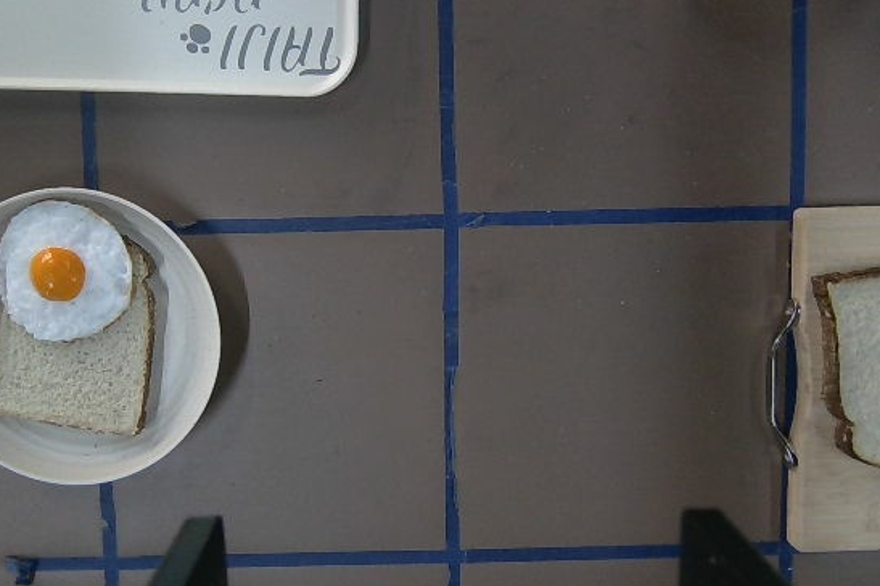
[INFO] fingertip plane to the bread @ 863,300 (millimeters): 332
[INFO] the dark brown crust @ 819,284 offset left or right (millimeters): right by 268
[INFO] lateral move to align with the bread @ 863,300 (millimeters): right by 296
